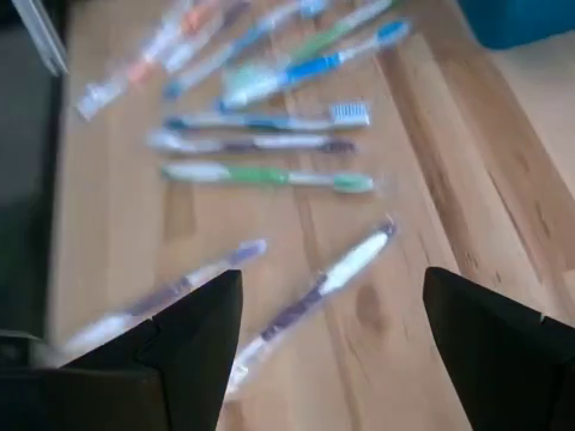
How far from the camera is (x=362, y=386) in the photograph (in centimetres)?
24.1

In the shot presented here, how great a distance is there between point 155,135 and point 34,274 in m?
0.157

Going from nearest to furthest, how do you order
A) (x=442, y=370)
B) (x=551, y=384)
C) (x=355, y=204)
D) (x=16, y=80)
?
(x=551, y=384)
(x=442, y=370)
(x=355, y=204)
(x=16, y=80)

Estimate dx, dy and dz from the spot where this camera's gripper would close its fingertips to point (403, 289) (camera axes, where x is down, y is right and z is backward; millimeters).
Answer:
(31, 63, -148)

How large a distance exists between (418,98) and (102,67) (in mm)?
331

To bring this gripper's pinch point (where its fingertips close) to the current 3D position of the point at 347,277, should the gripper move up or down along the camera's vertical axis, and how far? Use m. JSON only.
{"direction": "down", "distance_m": 0.025}

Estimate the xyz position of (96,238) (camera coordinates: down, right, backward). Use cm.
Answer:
(2.0, -16.4, -33.7)

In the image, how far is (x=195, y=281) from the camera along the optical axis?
0.298 meters

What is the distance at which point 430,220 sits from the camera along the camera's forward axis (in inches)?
10.59

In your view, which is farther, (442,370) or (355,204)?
(355,204)

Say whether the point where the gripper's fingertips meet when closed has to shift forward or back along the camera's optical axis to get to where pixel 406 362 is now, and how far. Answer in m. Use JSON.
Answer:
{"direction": "forward", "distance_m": 0.131}

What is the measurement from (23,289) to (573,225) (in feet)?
1.352

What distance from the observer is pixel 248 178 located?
318 millimetres

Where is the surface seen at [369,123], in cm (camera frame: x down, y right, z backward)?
(-7.4, 6.7, -31.1)

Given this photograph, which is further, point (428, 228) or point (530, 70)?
point (530, 70)

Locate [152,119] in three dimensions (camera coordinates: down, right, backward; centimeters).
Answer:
(-9.2, -12.8, -37.2)

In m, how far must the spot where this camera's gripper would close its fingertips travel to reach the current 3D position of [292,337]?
0.169

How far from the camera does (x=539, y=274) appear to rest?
0.780 feet

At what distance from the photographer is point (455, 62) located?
31.2 cm

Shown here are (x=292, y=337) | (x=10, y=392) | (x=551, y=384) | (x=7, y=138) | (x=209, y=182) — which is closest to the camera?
(x=10, y=392)

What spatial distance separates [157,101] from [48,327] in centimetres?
22.1

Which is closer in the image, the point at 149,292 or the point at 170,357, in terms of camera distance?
the point at 170,357

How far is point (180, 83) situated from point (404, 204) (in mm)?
246

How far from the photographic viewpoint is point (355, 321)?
0.257 m

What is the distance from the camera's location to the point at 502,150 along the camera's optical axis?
27.5 cm

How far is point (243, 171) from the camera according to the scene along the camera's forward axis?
320mm

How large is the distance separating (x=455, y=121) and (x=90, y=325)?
1.068ft
